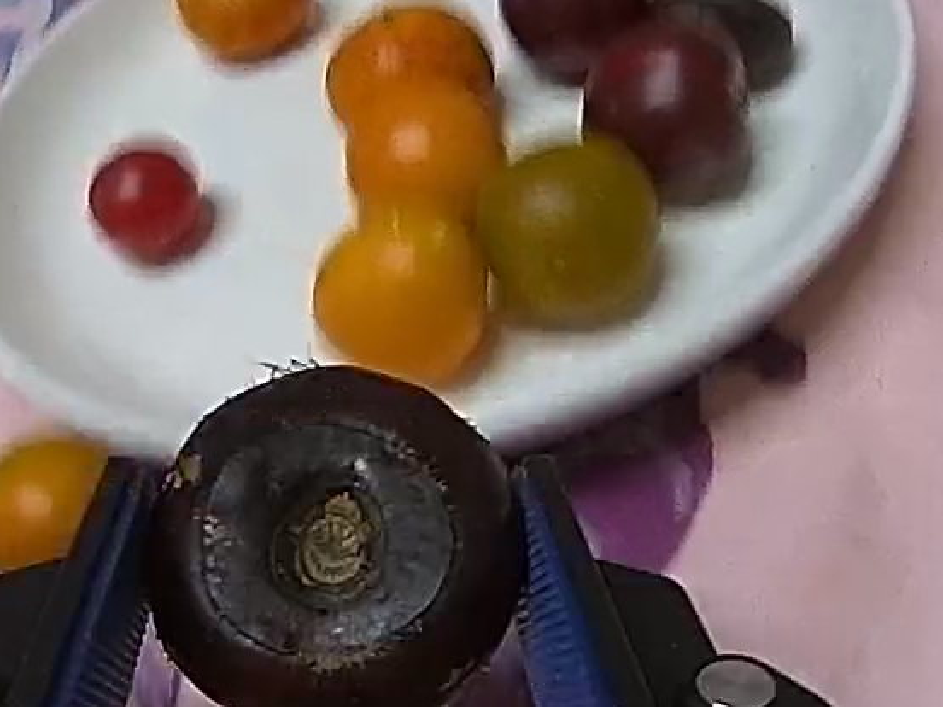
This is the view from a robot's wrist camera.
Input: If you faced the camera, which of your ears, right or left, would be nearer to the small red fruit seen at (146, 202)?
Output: right
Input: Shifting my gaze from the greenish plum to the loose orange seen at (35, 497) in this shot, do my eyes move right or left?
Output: left
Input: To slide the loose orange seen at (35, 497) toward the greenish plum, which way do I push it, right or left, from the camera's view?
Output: right
